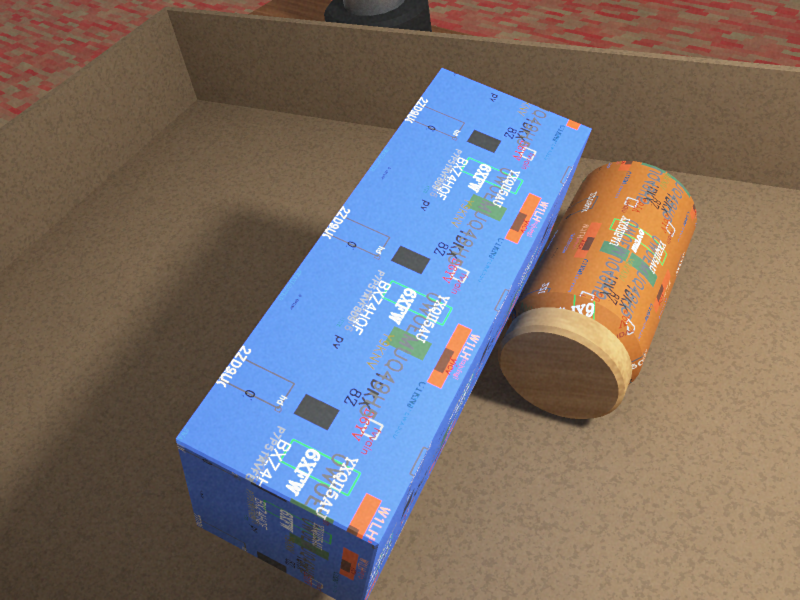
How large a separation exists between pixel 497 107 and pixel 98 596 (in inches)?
10.26

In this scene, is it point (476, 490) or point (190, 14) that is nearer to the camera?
point (476, 490)

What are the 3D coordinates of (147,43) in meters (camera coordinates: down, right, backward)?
(-0.179, -0.176, -0.600)

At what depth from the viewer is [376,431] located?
0.264 m

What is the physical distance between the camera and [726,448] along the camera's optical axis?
366mm

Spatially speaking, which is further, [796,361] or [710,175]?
[710,175]

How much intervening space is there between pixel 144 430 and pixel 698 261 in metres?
0.295

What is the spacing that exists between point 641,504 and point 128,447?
0.780 ft

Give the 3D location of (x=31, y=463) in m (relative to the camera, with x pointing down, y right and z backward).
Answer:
(0.079, -0.178, -0.415)

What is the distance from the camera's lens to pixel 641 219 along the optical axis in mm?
392

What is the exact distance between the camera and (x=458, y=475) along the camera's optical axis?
1.232ft

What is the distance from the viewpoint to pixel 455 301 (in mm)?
295

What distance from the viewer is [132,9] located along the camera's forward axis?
8.448 ft

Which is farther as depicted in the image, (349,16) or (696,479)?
(349,16)

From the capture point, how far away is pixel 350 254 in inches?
11.86

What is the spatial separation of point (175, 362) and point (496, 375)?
0.169m

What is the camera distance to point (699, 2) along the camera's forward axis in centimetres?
210.8

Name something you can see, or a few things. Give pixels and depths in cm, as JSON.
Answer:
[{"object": "jar", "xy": [599, 291], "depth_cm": 36.0}]
